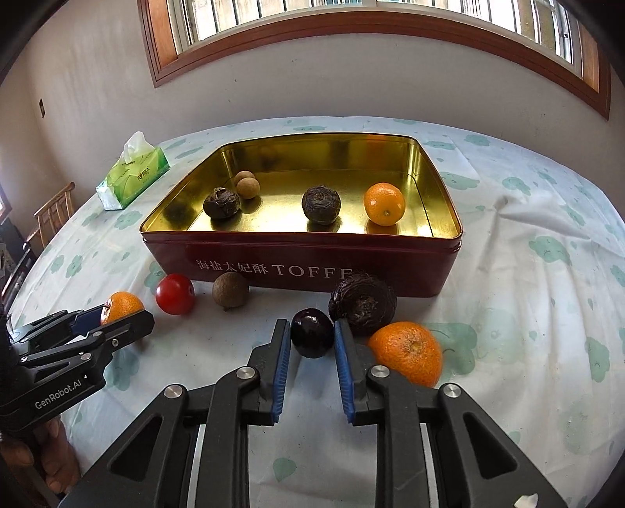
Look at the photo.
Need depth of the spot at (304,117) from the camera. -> 0.470 m.
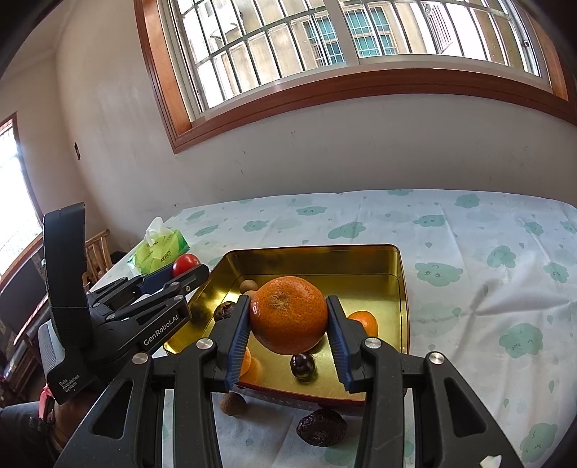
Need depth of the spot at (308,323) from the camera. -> 0.094 m.
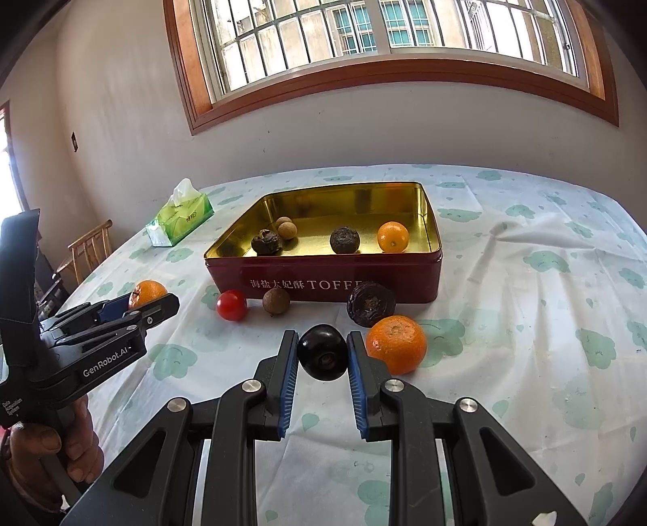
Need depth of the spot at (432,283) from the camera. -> 0.192 m.
